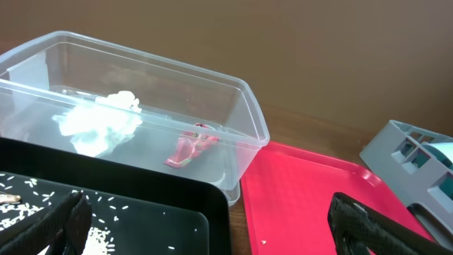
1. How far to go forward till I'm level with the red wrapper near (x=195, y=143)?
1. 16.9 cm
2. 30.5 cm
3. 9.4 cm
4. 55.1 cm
1.
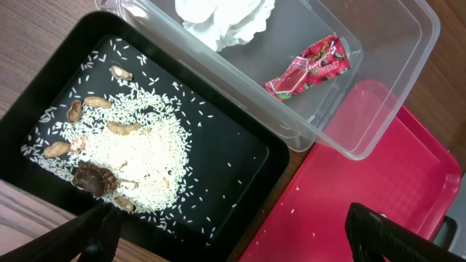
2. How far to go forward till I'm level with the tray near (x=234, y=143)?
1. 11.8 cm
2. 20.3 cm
2.
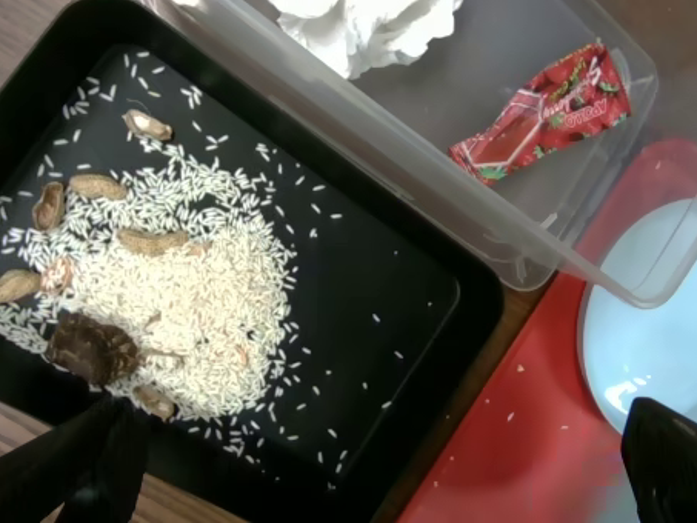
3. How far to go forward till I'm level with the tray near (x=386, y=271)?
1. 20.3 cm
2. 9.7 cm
1.
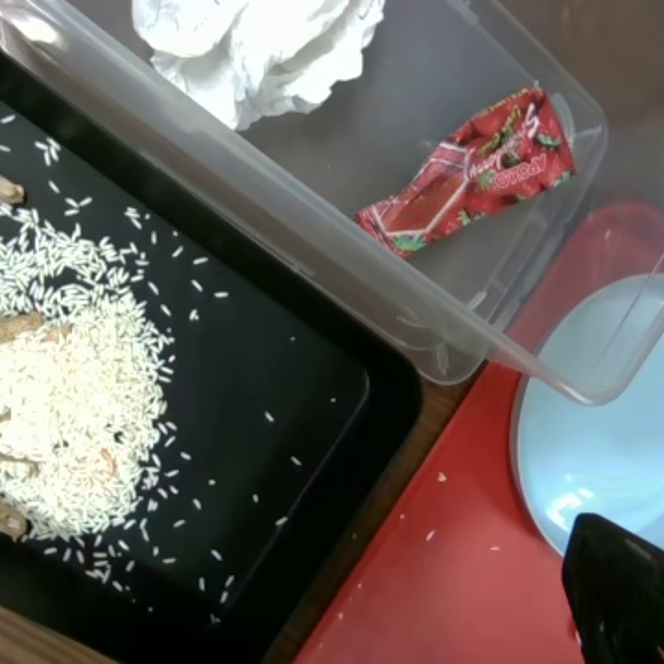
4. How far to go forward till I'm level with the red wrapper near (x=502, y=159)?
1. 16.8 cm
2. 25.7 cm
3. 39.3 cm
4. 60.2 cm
2.
